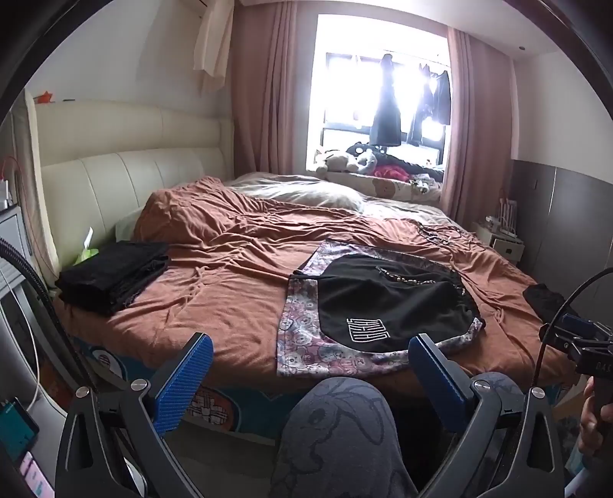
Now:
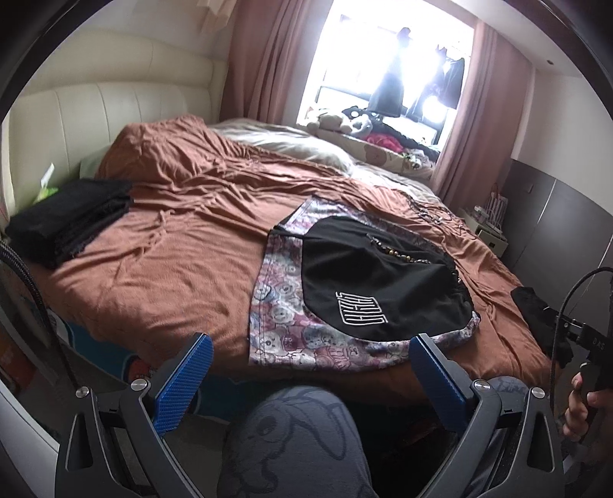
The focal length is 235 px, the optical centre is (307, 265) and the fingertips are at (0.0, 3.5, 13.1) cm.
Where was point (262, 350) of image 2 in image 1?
[286, 365]
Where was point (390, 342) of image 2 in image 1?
[392, 352]
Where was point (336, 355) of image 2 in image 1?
[346, 365]
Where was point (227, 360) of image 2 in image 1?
[260, 375]
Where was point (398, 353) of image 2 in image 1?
[399, 360]
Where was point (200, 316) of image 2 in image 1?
[238, 345]
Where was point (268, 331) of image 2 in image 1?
[291, 352]
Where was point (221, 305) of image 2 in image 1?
[254, 336]
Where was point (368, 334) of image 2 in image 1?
[373, 348]
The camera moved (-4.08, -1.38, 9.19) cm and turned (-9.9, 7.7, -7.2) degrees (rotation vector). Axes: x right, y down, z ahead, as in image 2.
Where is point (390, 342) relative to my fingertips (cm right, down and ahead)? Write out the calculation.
Same point in image 1: (392, 352)
Lens distortion: small
Without the rotation = (392, 352) rotated by (9.9, -7.7, 7.2) degrees = (347, 313)
Shift in x = 347 − 390 = -43 px
Pixels from centre = 347 − 307 = 40 px
Depth = (focal length × move right − pixels from centre × move ahead) / shift = (235 × (-4.08) − 40 × 9.19) / (-43) = (-958.8 − 367.6) / (-43) = -1326.4 / (-43) = 30.8 cm
Right of the camera ≈ 11.9 cm
Down from the camera ≈ 10.9 cm
From the fingertips = (right, down, depth) − fingertips = (11.9, 10.9, 30.8) − (0.0, 3.5, 13.1) = (11.9, 7.4, 17.7) cm
Between the fingers? no
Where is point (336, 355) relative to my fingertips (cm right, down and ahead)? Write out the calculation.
Same point in image 1: (346, 365)
Lens distortion: too large to triangulate
Depth ≈ 28.1 cm
Right of the camera ≈ 3.7 cm
Down from the camera ≈ 11.3 cm
From the fingertips = (right, down, depth) − fingertips = (3.7, 11.3, 28.1) − (0.0, 3.5, 13.1) = (3.7, 7.8, 15.0) cm
Between the fingers? no
